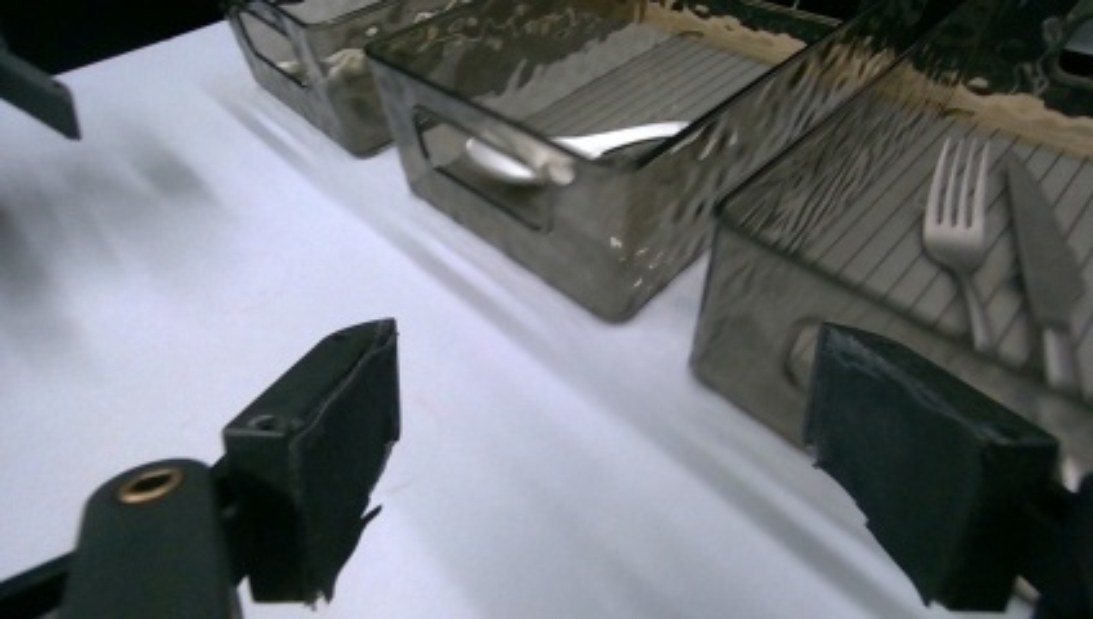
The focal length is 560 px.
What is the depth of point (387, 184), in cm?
30.6
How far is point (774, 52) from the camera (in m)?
0.360
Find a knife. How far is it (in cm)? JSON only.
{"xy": [1053, 282], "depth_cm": 22.5}
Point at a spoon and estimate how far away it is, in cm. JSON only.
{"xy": [619, 137], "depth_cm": 30.1}
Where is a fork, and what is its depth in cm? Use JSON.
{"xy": [955, 223], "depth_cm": 25.0}
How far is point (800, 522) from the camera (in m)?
0.172
